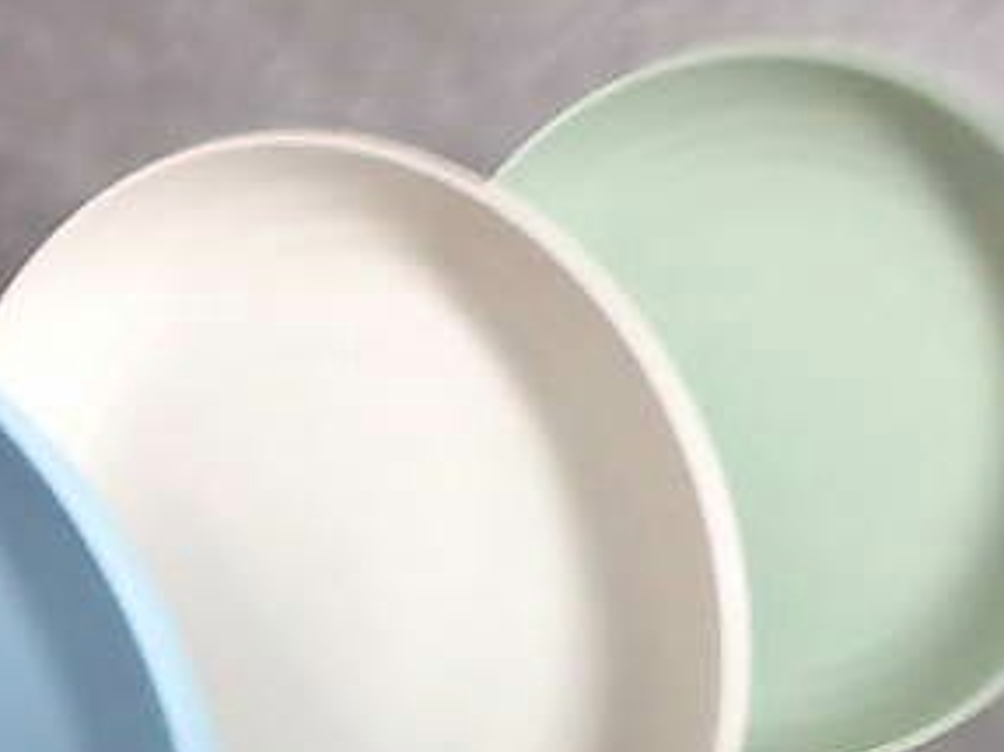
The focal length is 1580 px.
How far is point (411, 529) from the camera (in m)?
0.338
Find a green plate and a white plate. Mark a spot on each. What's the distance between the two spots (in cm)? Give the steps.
Green plate: pixel (886, 306), depth ≈ 43.0 cm
White plate: pixel (404, 463), depth ≈ 33.7 cm
Difference across the image ≈ 13.8 cm
Depth difference = 43.0 - 33.7 = 9.3 cm
Distance = √(difference across the image² + depth difference²) = √(13.8² + 9.3²) = 16.6 cm
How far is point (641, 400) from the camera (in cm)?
29.1
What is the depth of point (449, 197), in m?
0.308
